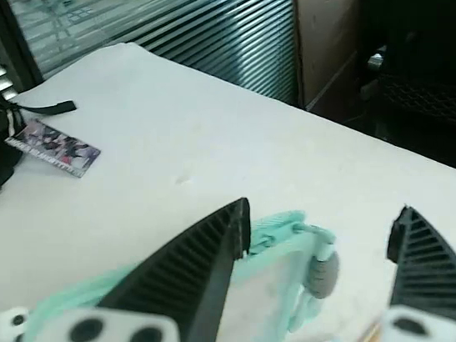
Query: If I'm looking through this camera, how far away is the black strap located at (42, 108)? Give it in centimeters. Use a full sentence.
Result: The range from the camera to the black strap located at (42, 108) is 55.8 cm.
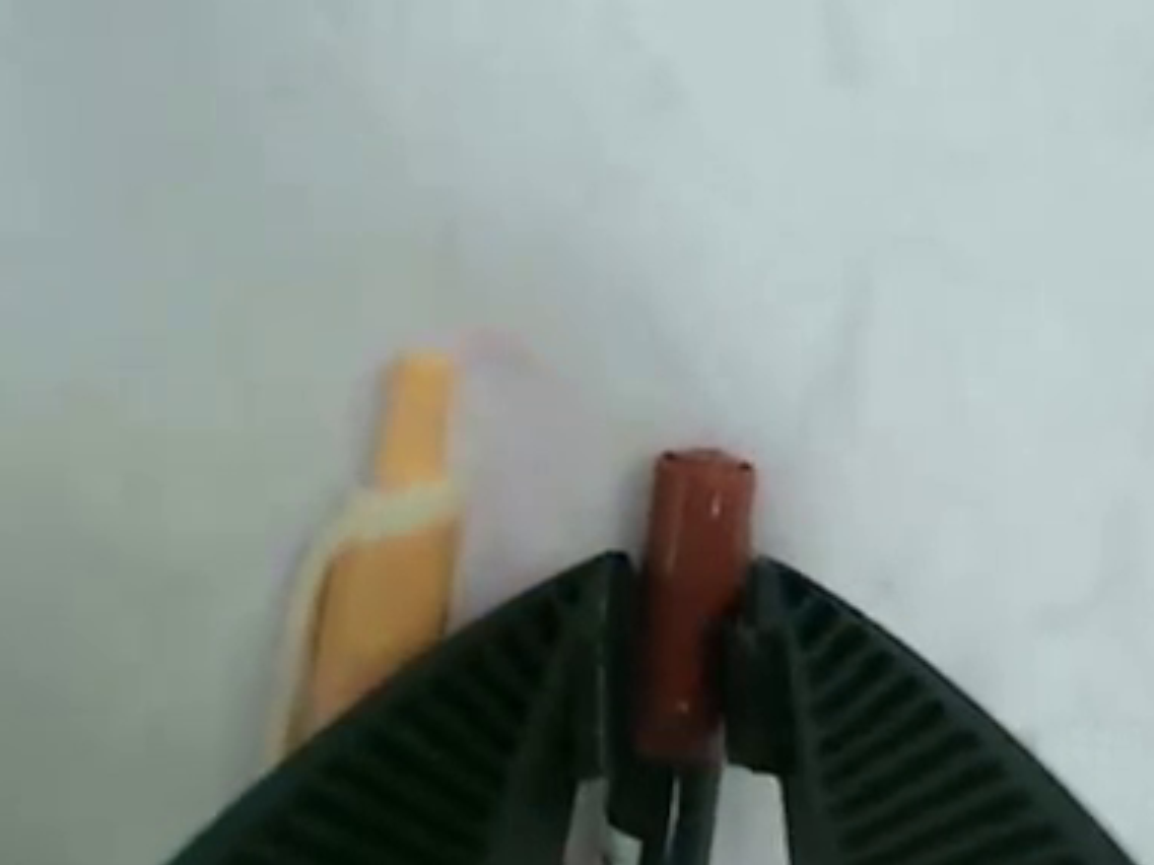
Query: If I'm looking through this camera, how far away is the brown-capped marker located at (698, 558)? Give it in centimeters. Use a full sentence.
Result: The range from the camera to the brown-capped marker located at (698, 558) is 13.1 cm.
